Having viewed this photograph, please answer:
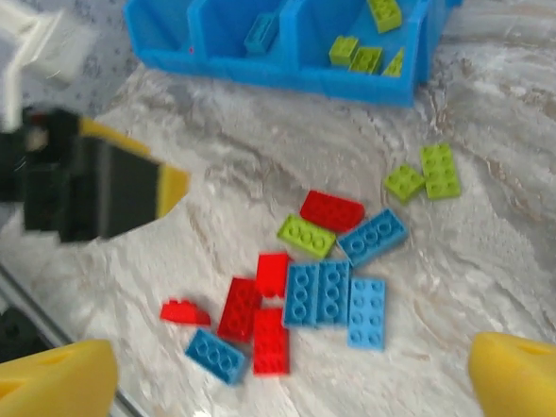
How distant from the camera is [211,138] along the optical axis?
0.540 meters

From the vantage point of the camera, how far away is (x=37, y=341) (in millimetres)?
469

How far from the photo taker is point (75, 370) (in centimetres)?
7.8

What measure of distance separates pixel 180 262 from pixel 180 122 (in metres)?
0.237

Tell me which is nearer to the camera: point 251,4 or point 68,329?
point 68,329

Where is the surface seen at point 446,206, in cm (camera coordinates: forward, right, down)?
(37.5, 17.4, -0.2)

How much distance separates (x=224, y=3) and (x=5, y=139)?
1.338 feet

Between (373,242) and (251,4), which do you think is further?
(251,4)

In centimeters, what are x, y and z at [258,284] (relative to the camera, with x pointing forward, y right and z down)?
(37.6, -2.0, 7.7)

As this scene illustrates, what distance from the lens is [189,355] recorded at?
378 mm

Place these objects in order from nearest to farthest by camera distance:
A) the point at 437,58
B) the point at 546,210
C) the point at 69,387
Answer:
1. the point at 69,387
2. the point at 546,210
3. the point at 437,58

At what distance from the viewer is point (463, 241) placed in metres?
0.353

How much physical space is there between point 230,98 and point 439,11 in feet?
0.990

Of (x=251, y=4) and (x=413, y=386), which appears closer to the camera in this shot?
(x=413, y=386)

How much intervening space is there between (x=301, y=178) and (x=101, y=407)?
38.1 centimetres

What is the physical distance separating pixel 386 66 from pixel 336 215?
22.7 centimetres

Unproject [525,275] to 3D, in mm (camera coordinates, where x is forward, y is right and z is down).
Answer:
(321, 222, 61)

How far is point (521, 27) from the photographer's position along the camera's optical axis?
1.442 feet

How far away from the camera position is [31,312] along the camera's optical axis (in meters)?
0.511

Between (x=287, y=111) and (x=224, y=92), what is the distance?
0.124 metres

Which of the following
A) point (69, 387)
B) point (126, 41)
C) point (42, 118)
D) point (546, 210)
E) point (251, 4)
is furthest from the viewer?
point (126, 41)

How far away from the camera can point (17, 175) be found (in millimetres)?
221

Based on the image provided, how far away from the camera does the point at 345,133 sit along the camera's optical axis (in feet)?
1.512
